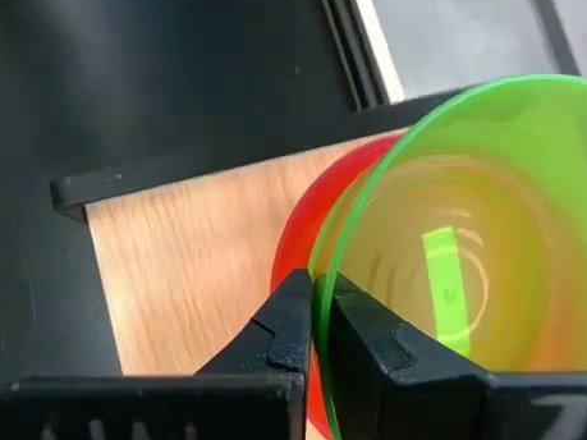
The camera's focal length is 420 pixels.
Between point 399,67 and the green bowl at 477,248, the one that lies farther from the camera is point 399,67.
Depth-wise, point 173,358 exceeds point 489,142 by 0.042 m.
Between point 421,166 and point 152,120, the one more in the foreground is point 421,166.
The camera sees point 489,344 at a depth of 0.151 m.
